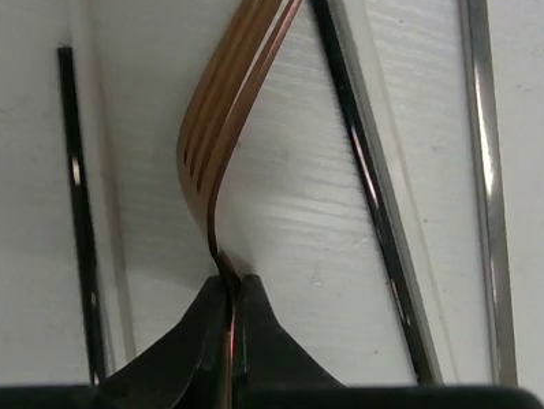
The distance from the camera to point (402, 159) is 0.139 meters.
Point (323, 125) lies at roughly 0.131 meters from the camera.
The camera sees point (509, 230) at a depth of 0.157 meters.
The distance of point (73, 293) from point (323, 125) is about 0.083 meters.
The range from the camera to point (163, 185) is 0.134 meters.
From the lens, point (73, 293) is about 0.149 meters away.
Relative to the camera, point (395, 311) sits at a depth of 0.169 meters.
Point (485, 297) appears at a camera distance of 0.171 meters.
